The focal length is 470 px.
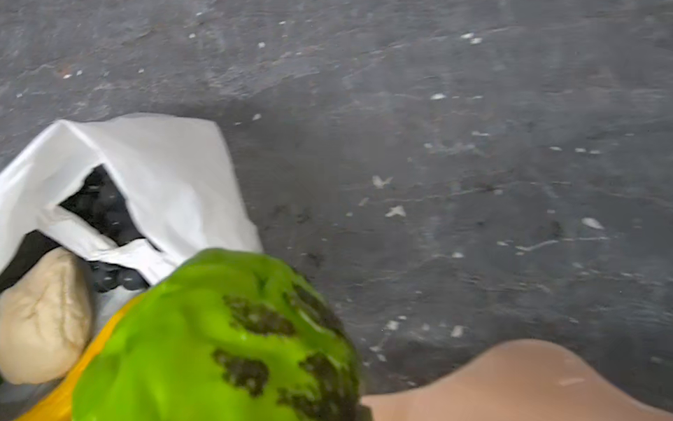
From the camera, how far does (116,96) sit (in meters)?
0.410

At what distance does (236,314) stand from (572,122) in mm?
330

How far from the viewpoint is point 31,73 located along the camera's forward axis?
1.428 ft

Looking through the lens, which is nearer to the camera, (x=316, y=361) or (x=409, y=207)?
(x=316, y=361)

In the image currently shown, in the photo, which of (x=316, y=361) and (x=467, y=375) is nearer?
(x=316, y=361)

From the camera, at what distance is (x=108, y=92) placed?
0.413 meters

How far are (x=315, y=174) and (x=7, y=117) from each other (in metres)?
0.330

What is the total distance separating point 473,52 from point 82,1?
39.7 cm

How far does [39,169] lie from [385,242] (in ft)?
0.734

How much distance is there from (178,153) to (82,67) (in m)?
0.291

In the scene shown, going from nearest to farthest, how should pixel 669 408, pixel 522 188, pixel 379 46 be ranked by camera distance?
pixel 669 408 < pixel 522 188 < pixel 379 46

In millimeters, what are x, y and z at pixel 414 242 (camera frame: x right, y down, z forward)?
(47, 19, 337)

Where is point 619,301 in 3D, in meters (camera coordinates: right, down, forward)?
(0.153, 0.048, 0.316)

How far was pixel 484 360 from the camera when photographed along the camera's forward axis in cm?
24.9

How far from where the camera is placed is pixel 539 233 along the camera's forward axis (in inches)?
13.10

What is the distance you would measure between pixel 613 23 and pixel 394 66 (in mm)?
144

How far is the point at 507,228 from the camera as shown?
1.102ft

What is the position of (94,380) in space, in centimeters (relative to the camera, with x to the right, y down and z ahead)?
(-4.2, 2.8, 7.6)

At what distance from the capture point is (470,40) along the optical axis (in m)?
0.388

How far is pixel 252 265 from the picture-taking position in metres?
0.094

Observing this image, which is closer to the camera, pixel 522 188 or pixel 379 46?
pixel 522 188

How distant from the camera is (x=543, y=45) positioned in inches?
14.94

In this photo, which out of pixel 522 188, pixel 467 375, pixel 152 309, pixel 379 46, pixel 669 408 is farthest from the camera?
pixel 379 46
